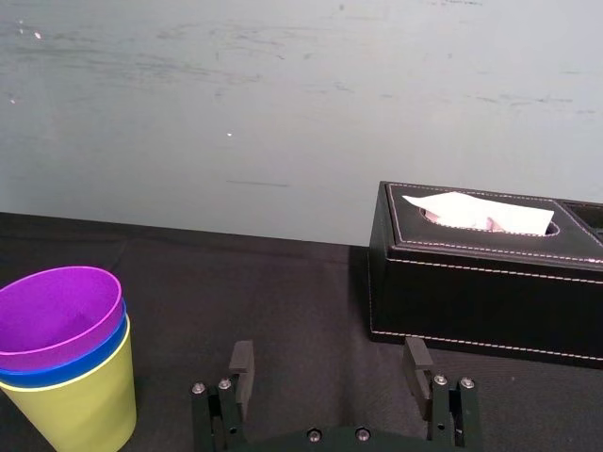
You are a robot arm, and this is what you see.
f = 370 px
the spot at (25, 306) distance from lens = 20.1 cm
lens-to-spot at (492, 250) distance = 27.0 cm
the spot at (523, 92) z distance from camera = 56.8 cm
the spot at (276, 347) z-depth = 30.3 cm
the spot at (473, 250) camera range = 26.9 cm
